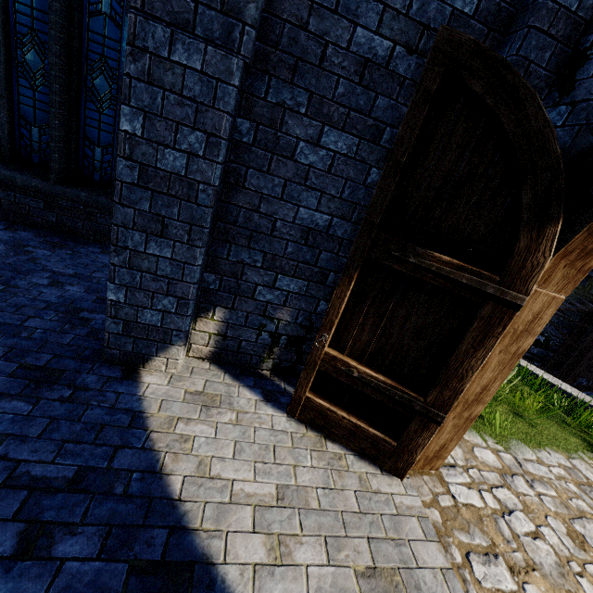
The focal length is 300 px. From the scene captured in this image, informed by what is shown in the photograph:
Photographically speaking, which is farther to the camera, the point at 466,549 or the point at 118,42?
the point at 118,42

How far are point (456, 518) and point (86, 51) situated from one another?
808 cm

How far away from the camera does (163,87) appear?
2.21 m

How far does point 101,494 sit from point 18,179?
221 inches

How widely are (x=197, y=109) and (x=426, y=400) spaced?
10.1 ft

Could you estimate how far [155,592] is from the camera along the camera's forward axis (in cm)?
173

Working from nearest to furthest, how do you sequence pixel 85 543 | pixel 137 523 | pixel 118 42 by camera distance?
1. pixel 85 543
2. pixel 137 523
3. pixel 118 42

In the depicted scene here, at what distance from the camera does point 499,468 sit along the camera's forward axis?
3.61 metres

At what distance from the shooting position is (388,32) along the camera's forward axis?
2471 mm

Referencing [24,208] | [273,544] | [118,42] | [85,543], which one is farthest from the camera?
[24,208]

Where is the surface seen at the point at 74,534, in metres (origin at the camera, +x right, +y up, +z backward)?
(-1.38, -1.48, -1.84)

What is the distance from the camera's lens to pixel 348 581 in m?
2.07

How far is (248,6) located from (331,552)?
13.1 ft

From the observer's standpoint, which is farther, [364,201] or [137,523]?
[364,201]

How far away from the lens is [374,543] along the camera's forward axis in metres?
2.36

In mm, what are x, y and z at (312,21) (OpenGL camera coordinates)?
(130, 2208, -2383)

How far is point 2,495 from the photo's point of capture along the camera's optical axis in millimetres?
1903

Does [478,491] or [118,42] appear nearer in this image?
[478,491]

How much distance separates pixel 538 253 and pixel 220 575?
3006 mm

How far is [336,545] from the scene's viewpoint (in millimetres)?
2256

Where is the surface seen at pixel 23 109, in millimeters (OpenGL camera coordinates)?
(-4638, 3173, -5039)

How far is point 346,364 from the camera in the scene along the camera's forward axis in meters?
2.85

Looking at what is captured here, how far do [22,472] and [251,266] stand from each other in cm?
238
